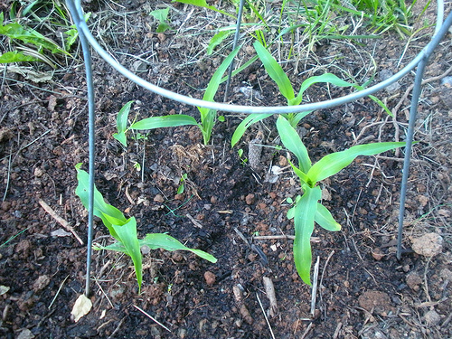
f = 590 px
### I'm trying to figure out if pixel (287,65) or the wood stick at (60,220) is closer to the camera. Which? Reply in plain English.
Comparing how far pixel (287,65) and the wood stick at (60,220) are from the camera, the nearer is the wood stick at (60,220).

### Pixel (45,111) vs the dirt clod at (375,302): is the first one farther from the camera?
Yes.

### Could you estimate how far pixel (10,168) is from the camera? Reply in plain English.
The distance from the camera to pixel (10,168) is 667 mm.

